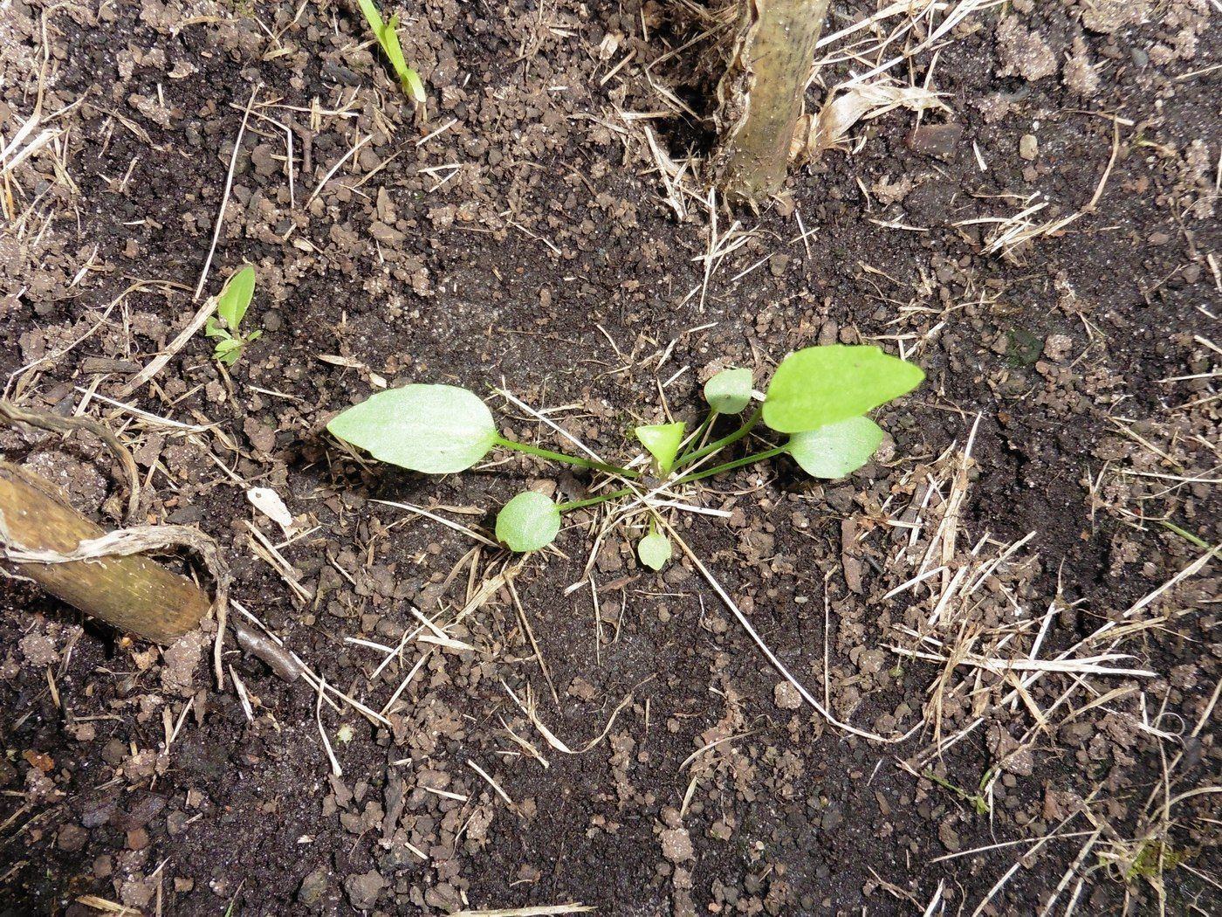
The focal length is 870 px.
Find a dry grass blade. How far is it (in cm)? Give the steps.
Location: (857, 112)
Endpoints: (794, 140), (941, 93)
Span in the image = sqrt((941 - 794)^2 + (140 - 93)^2) = 154 px
True span: about 3.1 cm
Depth = focal length * true span / span in the image = 870 * 3.1 / 154 = 17.5 cm
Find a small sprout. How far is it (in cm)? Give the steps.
Location: (788, 409)
Endpoints: (339, 437), (920, 379)
Span in the image = sqrt((920 - 339)^2 + (437 - 379)^2) = 584 px
True span: about 9.7 cm
Depth = focal length * true span / span in the image = 870 * 9.7 / 584 = 14.5 cm
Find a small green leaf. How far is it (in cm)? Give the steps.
Location: (421, 428)
Endpoints: (329, 424), (495, 431)
Span in the image = sqrt((495 - 329)^2 + (431 - 424)^2) = 166 px
True span: about 2.7 cm
Depth = focal length * true span / span in the image = 870 * 2.7 / 166 = 14.2 cm
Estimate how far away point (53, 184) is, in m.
0.17
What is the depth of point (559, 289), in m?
0.17
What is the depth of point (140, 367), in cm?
16.5
